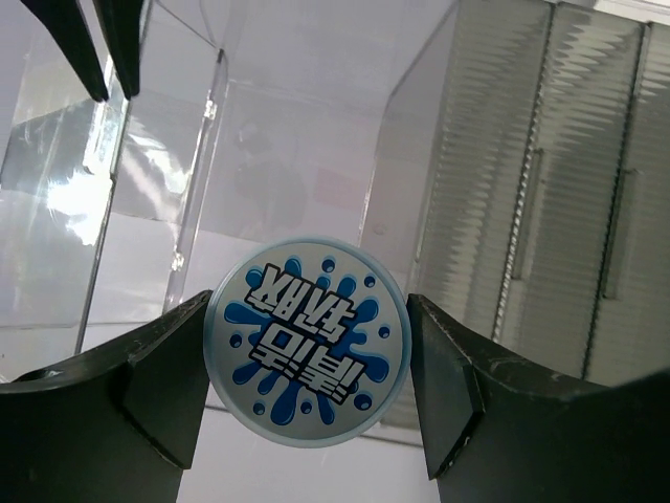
Seen from the camera, point (578,74) lies at a depth of 0.203 meters.
The round blue-splash container at (306,352) is at a depth of 0.122 meters.
Point (573,189) lies at roughly 0.203 meters from the camera.
The distance from the camera to point (610,155) comes out to 0.204 meters.
